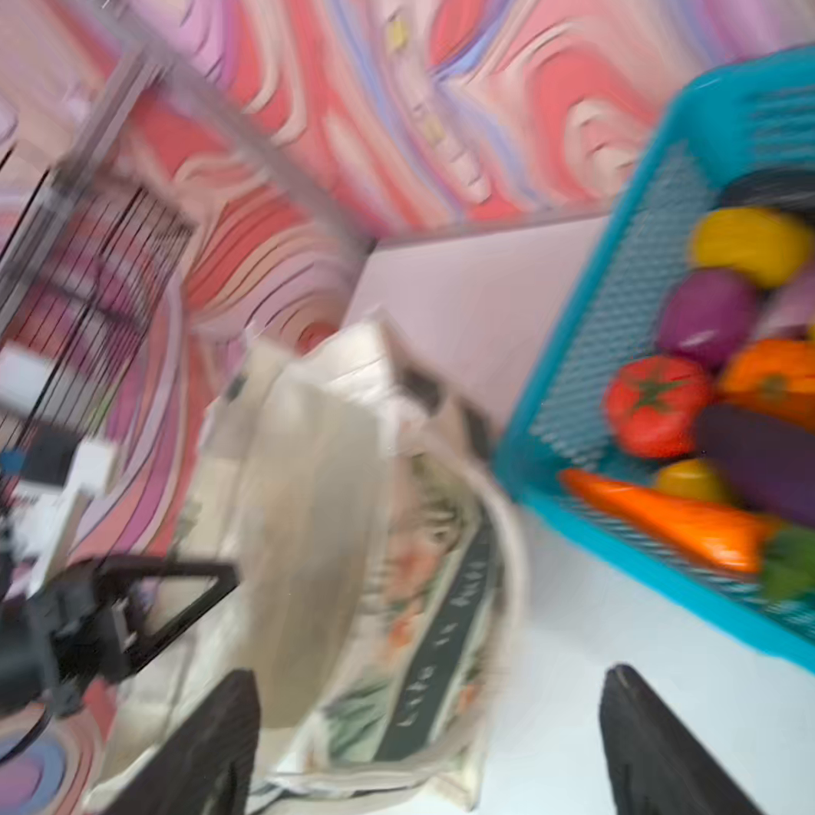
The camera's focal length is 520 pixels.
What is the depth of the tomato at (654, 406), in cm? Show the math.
Actual size ≈ 7.3 cm
Endpoints: (634, 455), (674, 358)
Size in pixels = √((674 − 634)² + (455 − 358)²) = 105 px
Distance from the camera = focal length × actual size / size in pixels = 520 × 7.3 / 105 = 36.2 cm
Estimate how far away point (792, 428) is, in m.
0.279
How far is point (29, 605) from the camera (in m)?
0.284
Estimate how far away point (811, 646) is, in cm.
23.6
